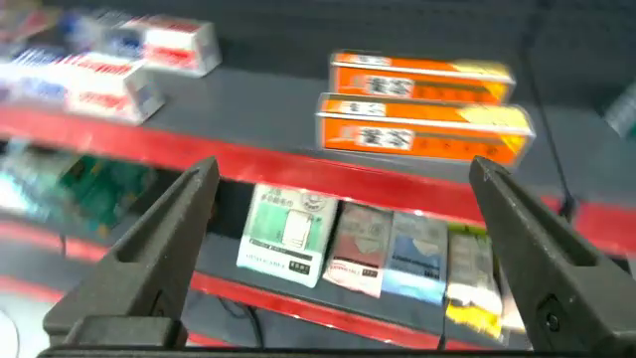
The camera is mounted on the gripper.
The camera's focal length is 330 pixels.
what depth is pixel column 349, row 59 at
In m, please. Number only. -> 0.367
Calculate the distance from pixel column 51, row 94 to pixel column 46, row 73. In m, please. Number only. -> 0.031
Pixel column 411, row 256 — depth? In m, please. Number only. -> 0.658
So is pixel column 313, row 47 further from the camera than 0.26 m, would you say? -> Yes
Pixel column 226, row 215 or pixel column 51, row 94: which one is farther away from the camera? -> pixel column 226, row 215
